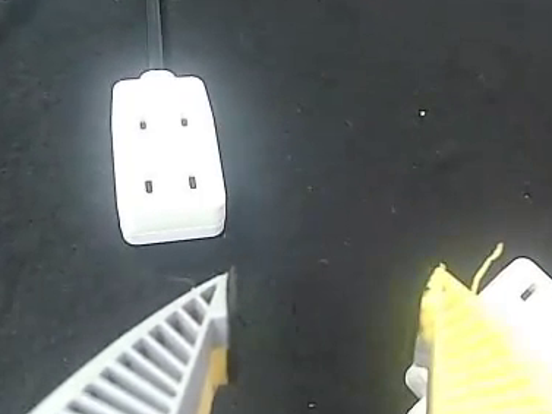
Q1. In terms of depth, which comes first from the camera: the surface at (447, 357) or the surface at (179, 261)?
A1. The surface at (447, 357)

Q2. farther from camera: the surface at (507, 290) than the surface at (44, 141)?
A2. No

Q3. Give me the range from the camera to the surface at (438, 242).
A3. 22.4 centimetres

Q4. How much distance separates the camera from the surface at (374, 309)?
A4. 20.6 centimetres

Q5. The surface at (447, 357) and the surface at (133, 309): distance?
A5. 11.2 centimetres

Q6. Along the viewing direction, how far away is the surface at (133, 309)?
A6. 19.3 centimetres

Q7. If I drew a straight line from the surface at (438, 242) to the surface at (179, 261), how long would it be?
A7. 8.7 centimetres

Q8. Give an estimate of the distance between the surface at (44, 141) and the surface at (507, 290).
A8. 14.9 centimetres

